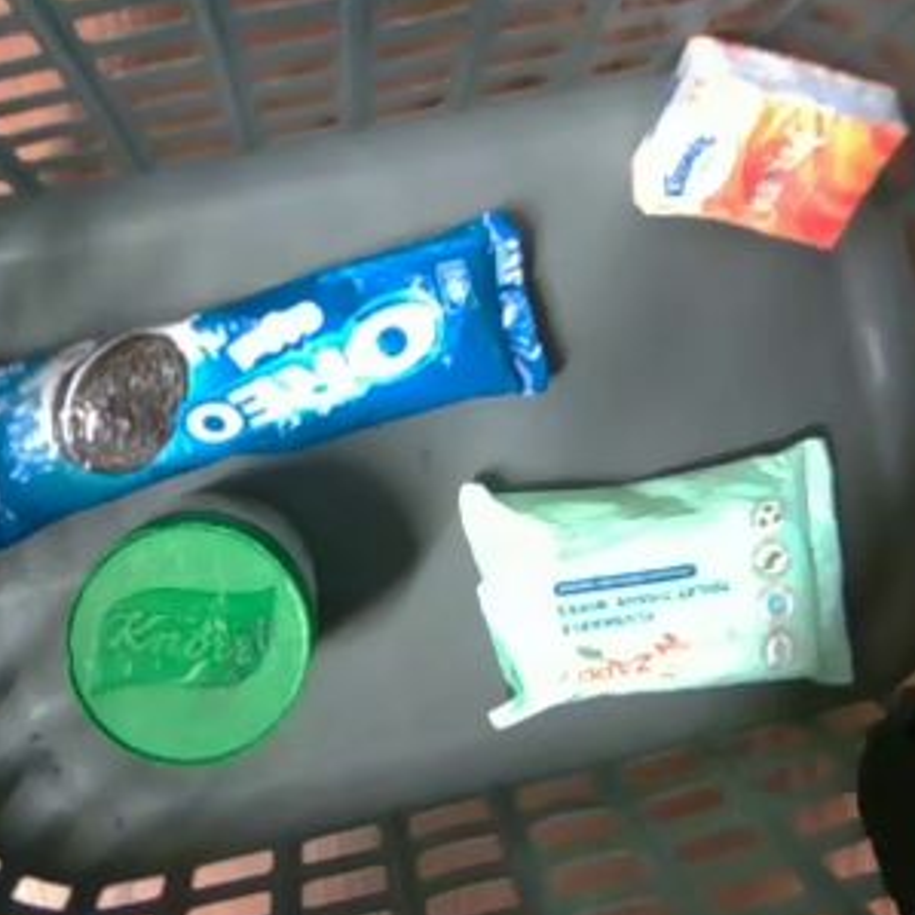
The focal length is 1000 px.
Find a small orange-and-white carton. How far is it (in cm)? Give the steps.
Location: (775, 145)
Edge pixels: (658, 120), (881, 176)
Span in the image = √((881 − 658)² + (176 − 120)²) = 230 px
True span ≈ 7.6 cm
Depth = focal length × true span ÷ span in the image = 1000 × 7.6 ÷ 230 = 33.0 cm
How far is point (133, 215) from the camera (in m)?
0.342
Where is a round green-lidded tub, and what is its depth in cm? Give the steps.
Location: (188, 641)
Edge pixels: (189, 512), (189, 763)
Span in the image = 763 − 512 = 251 px
True span ≈ 6.7 cm
Depth = focal length × true span ÷ span in the image = 1000 × 6.7 ÷ 251 = 26.7 cm
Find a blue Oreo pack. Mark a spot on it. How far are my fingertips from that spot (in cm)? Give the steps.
Where the fingertips would meet: pixel (373, 741), depth ≈ 9.5 cm
Blue Oreo pack: pixel (237, 380), depth ≈ 32.3 cm
Ahead = object depth − fingertip depth = 32.3 − 9.5 = 22.8 cm
Right of the fingertips ≈ -4.6 cm
Down from the fingertips ≈ -3.7 cm
Total distance = √(ahead² + right² + down²) = √(22.8² + (-4.6)² + (-3.7)²) = 23.6 cm
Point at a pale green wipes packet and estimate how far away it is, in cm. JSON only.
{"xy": [662, 576], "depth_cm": 33.2}
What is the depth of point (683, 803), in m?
0.309
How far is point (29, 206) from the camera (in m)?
0.334
